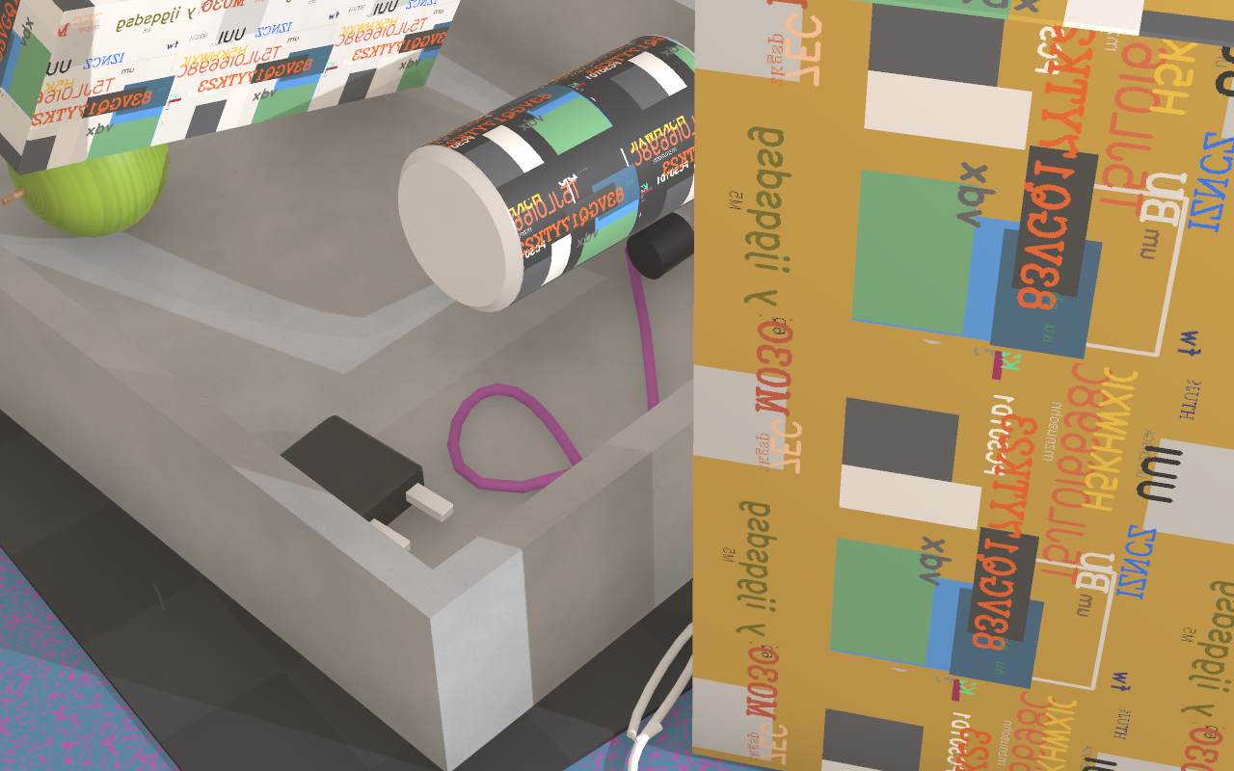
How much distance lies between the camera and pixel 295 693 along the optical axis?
74.9cm

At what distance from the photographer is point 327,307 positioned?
2.903ft

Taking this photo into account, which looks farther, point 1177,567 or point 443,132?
point 443,132

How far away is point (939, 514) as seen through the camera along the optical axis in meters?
0.626

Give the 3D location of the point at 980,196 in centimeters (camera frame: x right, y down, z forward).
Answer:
(8.8, -4.6, 55.0)

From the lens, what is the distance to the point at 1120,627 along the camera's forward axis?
0.638 metres

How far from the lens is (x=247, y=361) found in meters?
0.863

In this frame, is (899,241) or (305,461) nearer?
(899,241)

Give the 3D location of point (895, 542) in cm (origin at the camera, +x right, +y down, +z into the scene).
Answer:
(7.8, 4.4, 63.8)

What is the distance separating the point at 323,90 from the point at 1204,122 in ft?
1.583

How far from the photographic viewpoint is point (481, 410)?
33.11 inches

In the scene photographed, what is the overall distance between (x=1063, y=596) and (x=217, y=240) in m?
0.417

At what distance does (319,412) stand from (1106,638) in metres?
0.324

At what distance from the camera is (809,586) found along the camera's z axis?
65.9 centimetres

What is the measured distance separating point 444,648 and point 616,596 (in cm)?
8.2

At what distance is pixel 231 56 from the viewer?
867mm

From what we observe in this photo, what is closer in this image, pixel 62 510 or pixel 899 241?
pixel 899 241

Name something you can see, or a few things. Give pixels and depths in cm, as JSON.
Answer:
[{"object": "can", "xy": [553, 174], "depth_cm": 81.7}, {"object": "cap", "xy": [661, 246], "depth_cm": 87.6}]
